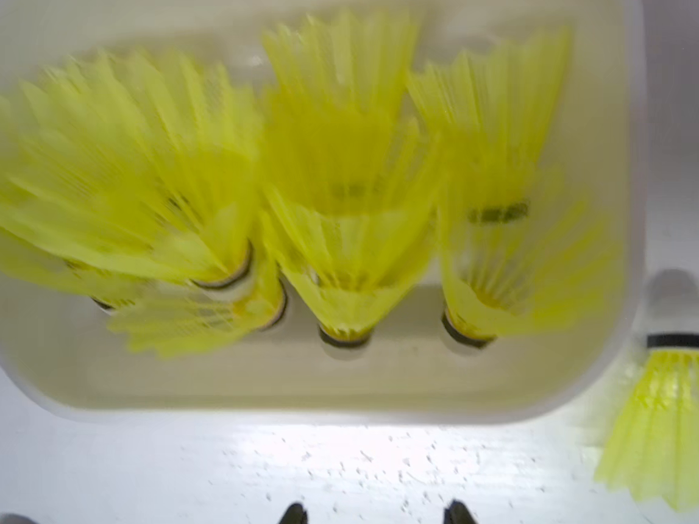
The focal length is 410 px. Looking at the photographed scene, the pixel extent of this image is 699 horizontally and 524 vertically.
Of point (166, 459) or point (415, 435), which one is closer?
point (415, 435)

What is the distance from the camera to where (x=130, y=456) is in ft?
0.756

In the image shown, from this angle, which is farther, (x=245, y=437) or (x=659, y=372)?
(x=245, y=437)

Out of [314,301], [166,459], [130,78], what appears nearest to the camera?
[314,301]

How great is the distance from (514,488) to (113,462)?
219 millimetres

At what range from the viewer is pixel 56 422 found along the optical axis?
0.238 m

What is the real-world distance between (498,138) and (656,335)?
107 millimetres

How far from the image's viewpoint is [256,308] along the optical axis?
0.164m

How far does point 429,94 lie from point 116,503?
0.851 ft

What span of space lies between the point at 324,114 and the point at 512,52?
6.9cm

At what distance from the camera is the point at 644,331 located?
0.593ft

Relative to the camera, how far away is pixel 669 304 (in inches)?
6.96

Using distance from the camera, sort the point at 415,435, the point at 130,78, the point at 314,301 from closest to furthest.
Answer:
the point at 314,301, the point at 130,78, the point at 415,435

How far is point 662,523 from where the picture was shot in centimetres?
18.0

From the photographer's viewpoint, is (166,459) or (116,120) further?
(166,459)

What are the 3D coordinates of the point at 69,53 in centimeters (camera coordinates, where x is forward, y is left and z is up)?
(17.1, 10.9, 7.5)

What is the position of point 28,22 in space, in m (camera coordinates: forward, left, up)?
(0.163, 0.118, 0.082)

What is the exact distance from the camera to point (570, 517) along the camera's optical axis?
7.38 inches

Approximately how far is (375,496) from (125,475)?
143 mm

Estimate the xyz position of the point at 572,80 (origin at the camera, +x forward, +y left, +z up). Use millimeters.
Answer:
(144, -78, 59)

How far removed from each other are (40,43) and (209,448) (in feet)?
0.607

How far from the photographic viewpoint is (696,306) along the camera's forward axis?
170 mm

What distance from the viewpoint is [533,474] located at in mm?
191
